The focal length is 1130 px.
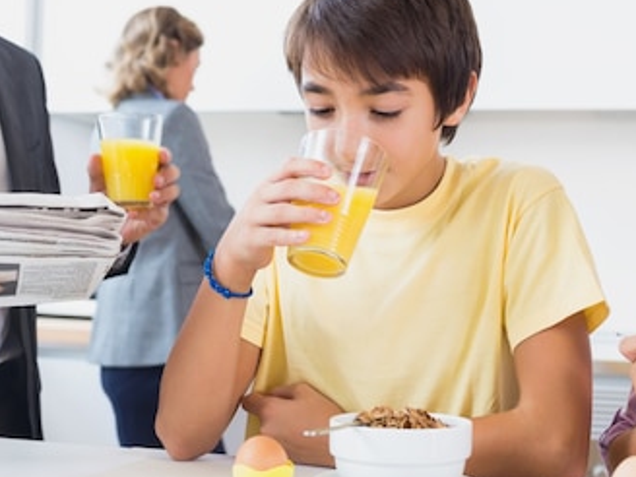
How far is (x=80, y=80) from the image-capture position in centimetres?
367

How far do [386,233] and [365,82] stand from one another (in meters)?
0.23

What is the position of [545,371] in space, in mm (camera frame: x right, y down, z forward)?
(262, 153, 1280)

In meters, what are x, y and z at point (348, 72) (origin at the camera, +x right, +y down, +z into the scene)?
(0.04, -0.19, 1.32)

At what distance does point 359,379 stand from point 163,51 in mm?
1817

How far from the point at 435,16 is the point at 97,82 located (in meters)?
2.45

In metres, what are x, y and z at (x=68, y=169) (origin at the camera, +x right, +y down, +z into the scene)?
(-0.86, -0.24, 3.97)

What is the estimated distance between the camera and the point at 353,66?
1317 millimetres

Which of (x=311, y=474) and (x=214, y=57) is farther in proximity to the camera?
(x=214, y=57)

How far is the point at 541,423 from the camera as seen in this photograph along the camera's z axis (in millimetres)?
1238

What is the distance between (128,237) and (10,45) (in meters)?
0.40

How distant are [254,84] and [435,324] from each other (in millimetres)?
2189

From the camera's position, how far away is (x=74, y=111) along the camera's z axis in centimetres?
369

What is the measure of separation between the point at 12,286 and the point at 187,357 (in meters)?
0.22

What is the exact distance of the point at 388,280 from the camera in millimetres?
1447

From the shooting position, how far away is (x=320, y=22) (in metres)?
1.33

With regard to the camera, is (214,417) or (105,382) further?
(105,382)

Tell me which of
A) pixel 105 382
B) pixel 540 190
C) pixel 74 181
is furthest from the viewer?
pixel 74 181

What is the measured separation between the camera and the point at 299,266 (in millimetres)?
1213

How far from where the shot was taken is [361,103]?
4.38ft

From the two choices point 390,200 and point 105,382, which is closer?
point 390,200

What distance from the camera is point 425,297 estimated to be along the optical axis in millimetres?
1423

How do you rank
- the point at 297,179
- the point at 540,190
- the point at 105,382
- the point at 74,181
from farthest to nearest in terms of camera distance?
1. the point at 74,181
2. the point at 105,382
3. the point at 540,190
4. the point at 297,179
